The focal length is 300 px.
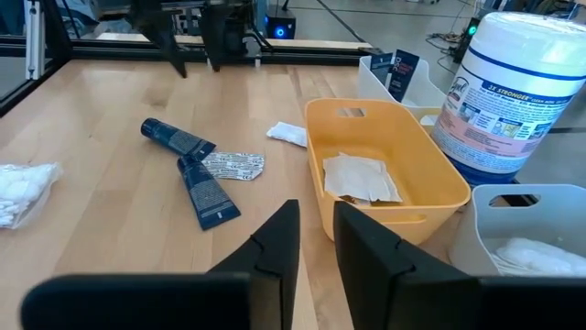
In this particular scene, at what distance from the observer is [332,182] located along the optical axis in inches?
14.75

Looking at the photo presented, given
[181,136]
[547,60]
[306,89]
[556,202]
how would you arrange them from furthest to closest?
[306,89] → [181,136] → [556,202] → [547,60]

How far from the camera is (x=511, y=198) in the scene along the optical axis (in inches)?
12.61

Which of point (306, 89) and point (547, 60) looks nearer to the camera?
point (547, 60)

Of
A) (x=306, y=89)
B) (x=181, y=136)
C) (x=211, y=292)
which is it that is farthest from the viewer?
(x=306, y=89)

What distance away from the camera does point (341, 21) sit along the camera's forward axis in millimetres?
4058

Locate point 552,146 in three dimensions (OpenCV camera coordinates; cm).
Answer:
(191.6, -11.9, 216.9)

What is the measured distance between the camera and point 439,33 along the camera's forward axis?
3957 mm

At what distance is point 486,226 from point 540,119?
122 millimetres

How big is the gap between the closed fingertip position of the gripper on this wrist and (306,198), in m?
0.262

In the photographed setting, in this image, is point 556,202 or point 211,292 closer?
point 211,292

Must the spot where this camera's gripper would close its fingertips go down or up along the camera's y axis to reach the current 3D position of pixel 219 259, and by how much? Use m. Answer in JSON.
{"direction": "down", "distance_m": 0.078}

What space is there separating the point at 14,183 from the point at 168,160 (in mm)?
159

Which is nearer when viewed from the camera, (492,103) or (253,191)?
(492,103)

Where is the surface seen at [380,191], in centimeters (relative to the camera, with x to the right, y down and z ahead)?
(11.0, 3.5, 36.9)

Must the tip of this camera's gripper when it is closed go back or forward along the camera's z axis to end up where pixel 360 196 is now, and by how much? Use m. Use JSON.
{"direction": "forward", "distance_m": 0.245}

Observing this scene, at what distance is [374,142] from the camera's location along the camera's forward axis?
1.471 ft

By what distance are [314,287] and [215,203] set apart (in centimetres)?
14.2

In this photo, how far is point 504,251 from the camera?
30.0 cm

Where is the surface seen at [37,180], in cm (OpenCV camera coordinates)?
(-28.6, 2.0, 33.1)

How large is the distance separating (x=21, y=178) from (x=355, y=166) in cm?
39.4

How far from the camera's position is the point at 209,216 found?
1.068 feet

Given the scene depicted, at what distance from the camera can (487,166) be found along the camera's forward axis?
0.323 meters

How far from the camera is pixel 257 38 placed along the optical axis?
0.700m

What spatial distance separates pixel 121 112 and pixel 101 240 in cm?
26.4

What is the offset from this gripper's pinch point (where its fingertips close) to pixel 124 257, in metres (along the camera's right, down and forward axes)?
(-0.173, 0.073, 0.178)

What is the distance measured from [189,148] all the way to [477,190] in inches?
13.68
